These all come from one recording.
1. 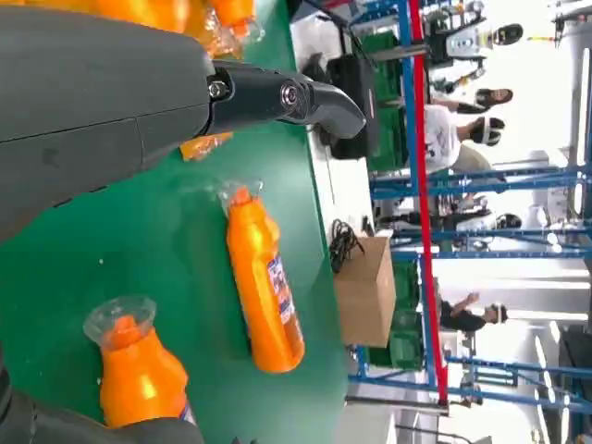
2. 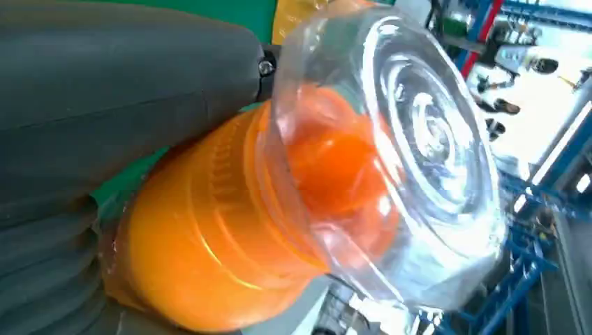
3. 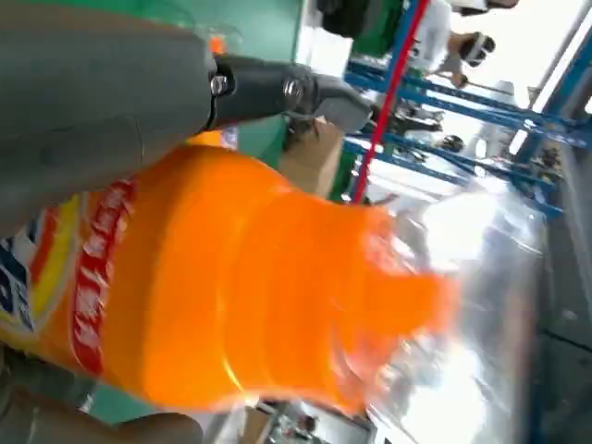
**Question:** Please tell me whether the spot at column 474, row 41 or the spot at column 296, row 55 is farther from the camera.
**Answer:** spot at column 474, row 41

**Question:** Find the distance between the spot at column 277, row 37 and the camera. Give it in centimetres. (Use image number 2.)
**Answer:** 42.2

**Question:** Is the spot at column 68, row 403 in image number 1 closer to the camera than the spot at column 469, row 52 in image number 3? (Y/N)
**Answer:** Y

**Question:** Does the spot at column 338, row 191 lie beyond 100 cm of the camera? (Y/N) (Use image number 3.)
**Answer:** Y

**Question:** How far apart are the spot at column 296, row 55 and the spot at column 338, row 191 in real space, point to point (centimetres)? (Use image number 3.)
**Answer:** 213.3

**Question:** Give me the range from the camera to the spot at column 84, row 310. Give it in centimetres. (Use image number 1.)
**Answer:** 35.2

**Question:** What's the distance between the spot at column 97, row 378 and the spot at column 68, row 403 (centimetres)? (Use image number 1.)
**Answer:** 3.3

